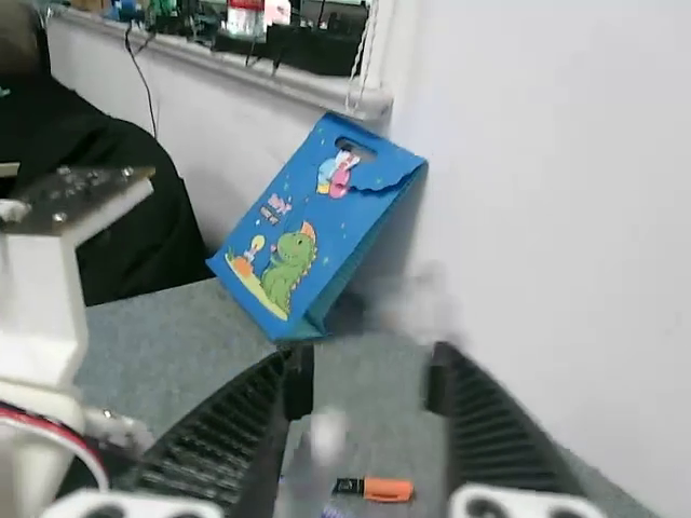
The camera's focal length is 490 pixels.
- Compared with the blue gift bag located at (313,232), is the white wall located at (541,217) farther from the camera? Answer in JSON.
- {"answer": false}
